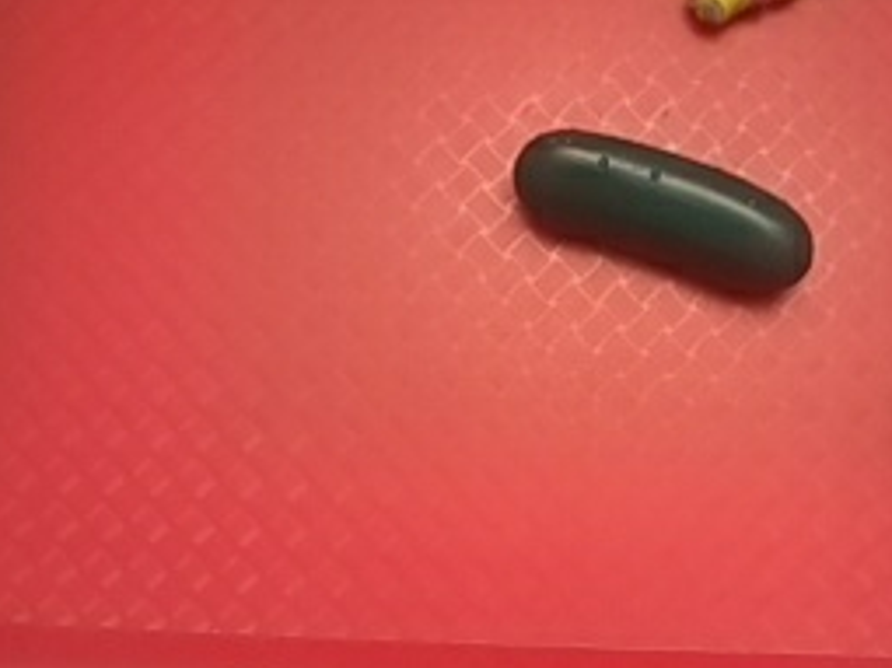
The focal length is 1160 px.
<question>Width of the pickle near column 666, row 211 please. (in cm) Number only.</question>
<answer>2.9</answer>
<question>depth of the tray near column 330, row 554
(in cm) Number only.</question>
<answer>29.5</answer>
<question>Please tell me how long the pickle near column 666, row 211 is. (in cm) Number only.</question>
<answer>7.6</answer>
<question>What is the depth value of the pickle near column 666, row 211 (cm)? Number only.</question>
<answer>28.1</answer>
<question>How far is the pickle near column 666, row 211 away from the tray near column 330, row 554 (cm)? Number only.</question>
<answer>12.1</answer>
